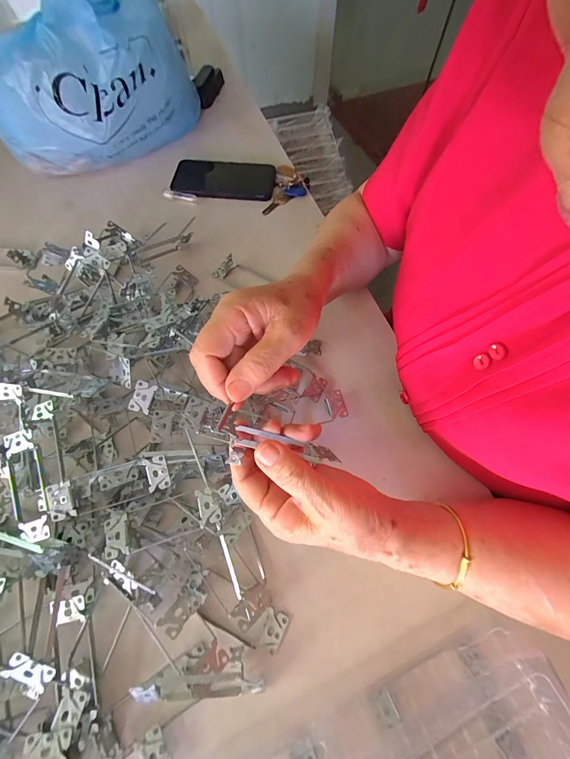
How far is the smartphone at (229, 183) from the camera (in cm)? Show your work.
Edges: (172, 178), (275, 184)
True span across the view ≈ 17.6 cm
Span in the image = √((275 - 172)² + (184 - 178)²) = 103 px
Focal length ≈ 300 px
Depth = focal length × true span / span in the image = 300 × 17.6 / 103 = 51.3 cm
